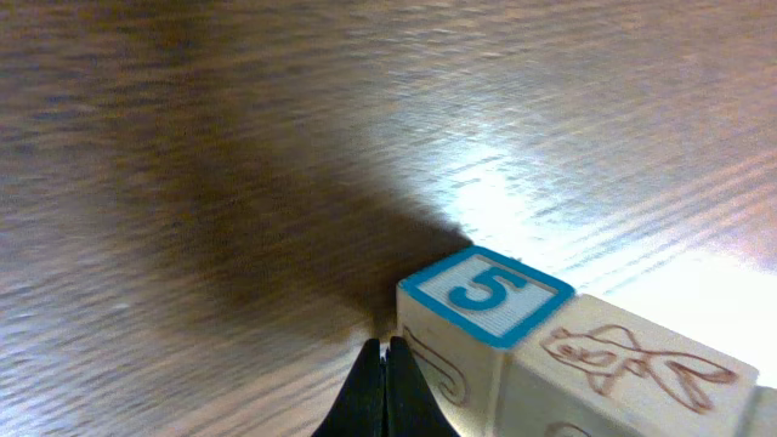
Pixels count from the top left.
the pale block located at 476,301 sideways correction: Right: 2.0 centimetres
